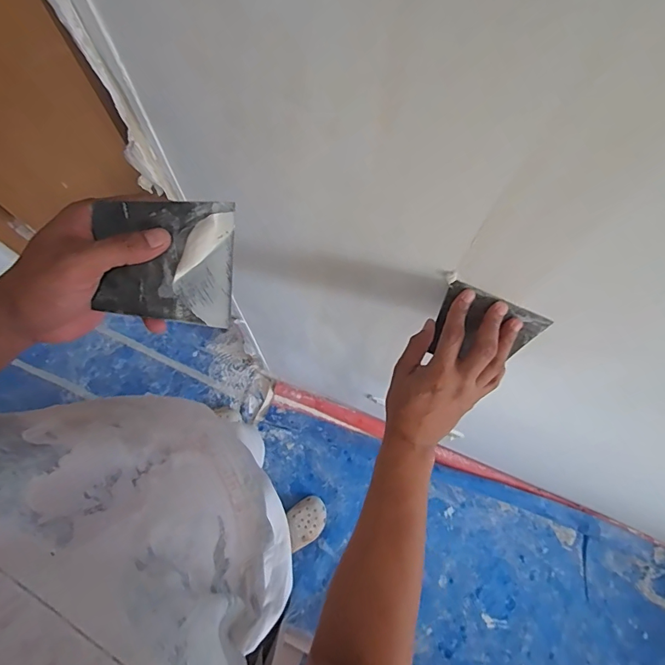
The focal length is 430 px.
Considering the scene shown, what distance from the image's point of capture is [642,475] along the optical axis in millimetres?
1453

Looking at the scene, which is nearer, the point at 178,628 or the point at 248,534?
the point at 178,628

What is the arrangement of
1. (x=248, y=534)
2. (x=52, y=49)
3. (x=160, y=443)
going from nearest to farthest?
(x=160, y=443)
(x=248, y=534)
(x=52, y=49)

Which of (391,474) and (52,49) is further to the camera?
(52,49)

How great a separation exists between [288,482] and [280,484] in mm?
28

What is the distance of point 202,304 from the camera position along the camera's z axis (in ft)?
1.108

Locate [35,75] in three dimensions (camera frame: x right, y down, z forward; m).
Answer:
(-0.742, -0.642, 1.088)

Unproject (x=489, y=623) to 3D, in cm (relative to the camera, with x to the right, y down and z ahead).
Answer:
(48.8, 90.5, 135.1)

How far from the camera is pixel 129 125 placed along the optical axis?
39.9cm

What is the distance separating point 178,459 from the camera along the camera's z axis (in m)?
0.377

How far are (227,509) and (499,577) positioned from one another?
133.5 cm

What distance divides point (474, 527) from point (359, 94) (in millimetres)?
1467

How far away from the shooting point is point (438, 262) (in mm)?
429

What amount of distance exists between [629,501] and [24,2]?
2.159m

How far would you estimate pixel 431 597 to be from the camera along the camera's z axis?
4.484ft

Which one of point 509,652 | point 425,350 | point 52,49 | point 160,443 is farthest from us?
point 509,652

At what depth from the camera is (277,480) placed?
145.1 cm

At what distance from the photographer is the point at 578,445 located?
1.613 meters

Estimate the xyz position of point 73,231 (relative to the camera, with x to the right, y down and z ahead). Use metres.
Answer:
(-0.179, -0.070, 0.299)

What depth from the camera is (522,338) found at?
463 mm

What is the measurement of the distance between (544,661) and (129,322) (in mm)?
1762

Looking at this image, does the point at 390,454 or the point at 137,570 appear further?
the point at 390,454

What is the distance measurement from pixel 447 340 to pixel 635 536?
1493 mm
